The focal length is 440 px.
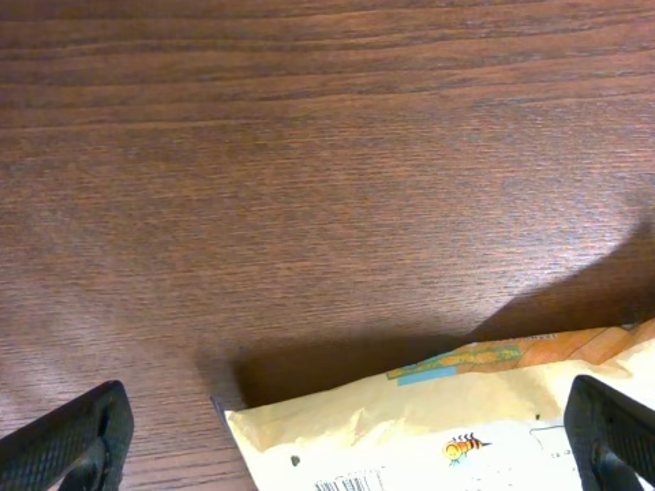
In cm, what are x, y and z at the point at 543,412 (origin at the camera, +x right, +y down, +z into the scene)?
(7.5, 5.8, 14.8)

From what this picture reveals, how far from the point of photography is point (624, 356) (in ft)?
0.503

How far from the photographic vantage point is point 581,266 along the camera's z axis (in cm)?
16.9

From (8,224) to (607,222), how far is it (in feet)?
0.722

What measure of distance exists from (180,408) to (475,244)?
13.7 cm

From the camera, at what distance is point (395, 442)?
152 mm

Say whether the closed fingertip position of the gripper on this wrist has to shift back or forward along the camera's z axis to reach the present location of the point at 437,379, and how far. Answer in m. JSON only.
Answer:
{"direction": "forward", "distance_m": 0.065}

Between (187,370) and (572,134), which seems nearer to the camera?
(572,134)

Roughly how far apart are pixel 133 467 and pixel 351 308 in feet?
0.396

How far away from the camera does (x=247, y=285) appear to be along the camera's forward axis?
0.170 meters

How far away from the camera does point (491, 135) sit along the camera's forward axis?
153mm

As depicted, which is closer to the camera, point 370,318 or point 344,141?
point 344,141

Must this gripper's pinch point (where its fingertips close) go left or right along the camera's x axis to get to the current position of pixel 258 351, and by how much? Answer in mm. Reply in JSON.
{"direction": "left", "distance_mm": 32}

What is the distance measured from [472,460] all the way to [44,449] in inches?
5.20

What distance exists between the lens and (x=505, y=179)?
15.8 cm

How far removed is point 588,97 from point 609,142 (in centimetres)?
1.9

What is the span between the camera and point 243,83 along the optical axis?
5.80 inches

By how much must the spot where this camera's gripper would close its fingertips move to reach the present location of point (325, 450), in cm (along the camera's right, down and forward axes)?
(-0.5, 3.8, 5.9)

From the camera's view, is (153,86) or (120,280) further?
(120,280)

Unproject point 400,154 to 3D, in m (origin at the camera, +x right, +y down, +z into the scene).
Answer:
(0.026, -0.032, 0.155)

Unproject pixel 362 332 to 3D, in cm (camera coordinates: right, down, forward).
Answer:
(1.4, 3.5, 17.7)

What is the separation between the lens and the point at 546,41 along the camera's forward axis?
14.4 centimetres

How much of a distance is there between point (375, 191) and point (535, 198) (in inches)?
2.35

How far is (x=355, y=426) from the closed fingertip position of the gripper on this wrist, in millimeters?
67

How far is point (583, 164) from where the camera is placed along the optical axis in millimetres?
156
